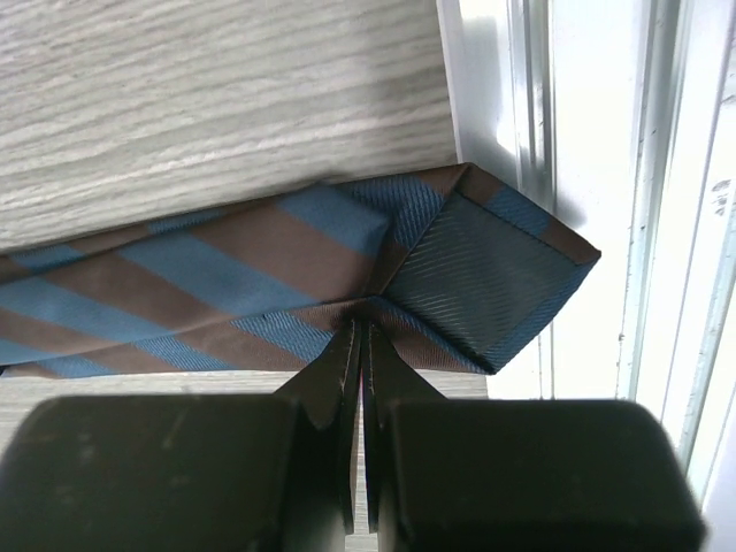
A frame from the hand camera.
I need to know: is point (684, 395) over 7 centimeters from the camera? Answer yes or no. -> Yes
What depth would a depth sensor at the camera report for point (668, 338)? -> Somewhere near 14.0 centimeters.
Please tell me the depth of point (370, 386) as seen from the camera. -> Depth: 9.0 centimeters.
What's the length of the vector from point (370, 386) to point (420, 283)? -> They're about 4.5 centimeters apart.
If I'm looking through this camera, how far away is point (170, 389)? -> Around 20.0 centimeters.
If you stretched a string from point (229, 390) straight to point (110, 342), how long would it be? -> About 5.1 centimeters.
